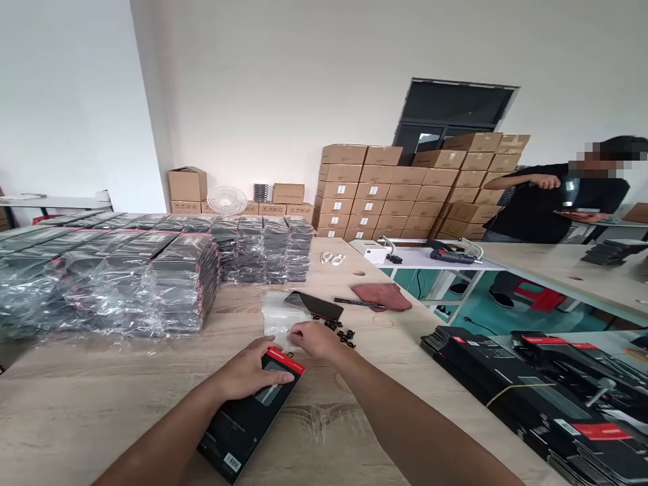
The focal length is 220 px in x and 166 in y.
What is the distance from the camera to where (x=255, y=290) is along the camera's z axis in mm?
676

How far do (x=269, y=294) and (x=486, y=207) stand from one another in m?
2.90

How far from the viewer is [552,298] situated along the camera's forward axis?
2465 millimetres

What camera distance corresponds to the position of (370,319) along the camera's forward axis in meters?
0.64

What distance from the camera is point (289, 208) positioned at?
2444 millimetres

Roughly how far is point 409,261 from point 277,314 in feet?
2.78

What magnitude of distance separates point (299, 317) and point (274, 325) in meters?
0.08

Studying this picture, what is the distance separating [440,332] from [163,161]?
8.312ft

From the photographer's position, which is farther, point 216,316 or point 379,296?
point 379,296

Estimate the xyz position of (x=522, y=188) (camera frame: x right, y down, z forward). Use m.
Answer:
(1.243, -0.473, 1.720)

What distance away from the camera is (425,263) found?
1236 mm

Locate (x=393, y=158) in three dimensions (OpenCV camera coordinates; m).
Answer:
(0.666, -1.135, 2.370)

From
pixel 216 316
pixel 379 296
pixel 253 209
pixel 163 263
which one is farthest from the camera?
pixel 253 209

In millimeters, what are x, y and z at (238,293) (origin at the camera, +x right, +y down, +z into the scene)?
(-270, 214, 644)

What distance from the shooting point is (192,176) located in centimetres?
198.8

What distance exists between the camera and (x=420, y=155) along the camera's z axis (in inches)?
113.64

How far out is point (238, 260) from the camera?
644 mm

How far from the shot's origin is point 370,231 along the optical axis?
281.4cm

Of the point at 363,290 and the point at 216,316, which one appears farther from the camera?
the point at 363,290

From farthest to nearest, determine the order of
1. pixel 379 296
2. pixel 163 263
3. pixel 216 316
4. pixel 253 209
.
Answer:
pixel 253 209, pixel 379 296, pixel 216 316, pixel 163 263

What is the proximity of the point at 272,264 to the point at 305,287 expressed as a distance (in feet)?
0.50

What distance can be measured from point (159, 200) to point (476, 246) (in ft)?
8.52

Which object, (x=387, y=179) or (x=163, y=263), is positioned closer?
(x=163, y=263)
